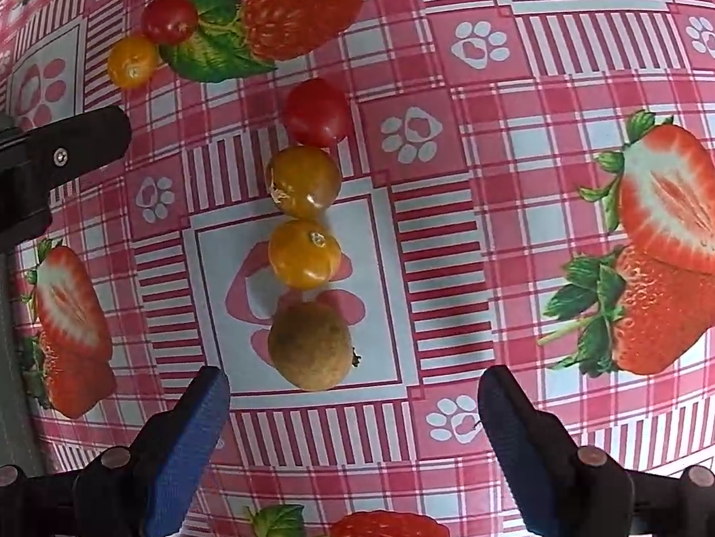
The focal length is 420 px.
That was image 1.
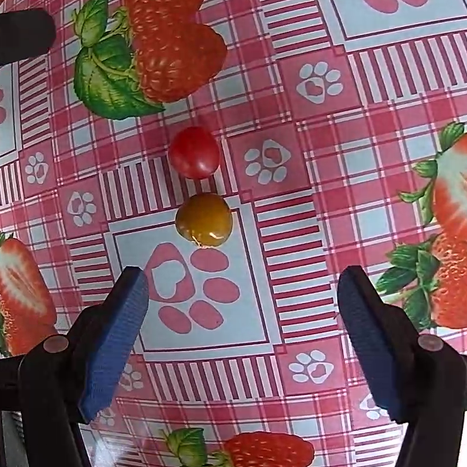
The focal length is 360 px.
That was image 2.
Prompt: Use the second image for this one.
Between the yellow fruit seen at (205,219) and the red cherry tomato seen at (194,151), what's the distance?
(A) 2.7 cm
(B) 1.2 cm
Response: A

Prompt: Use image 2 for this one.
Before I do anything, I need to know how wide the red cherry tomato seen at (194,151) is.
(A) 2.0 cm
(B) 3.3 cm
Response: A

